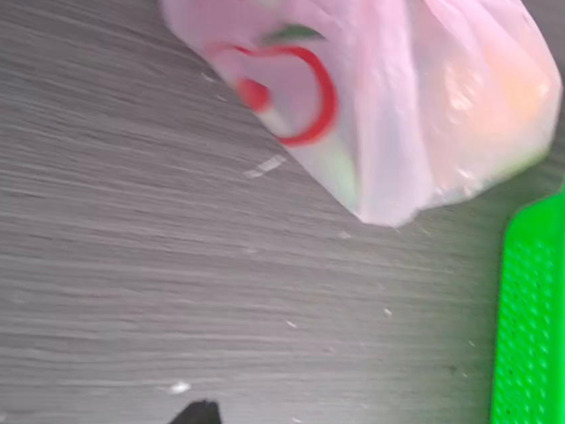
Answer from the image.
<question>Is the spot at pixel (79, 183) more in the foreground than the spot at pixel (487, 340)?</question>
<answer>Yes.</answer>
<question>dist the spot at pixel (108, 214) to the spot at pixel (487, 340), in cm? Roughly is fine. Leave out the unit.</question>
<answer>25</answer>
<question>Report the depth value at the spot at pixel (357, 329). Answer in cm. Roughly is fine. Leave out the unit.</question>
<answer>28</answer>
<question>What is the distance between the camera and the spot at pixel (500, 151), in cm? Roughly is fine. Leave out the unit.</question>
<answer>23</answer>
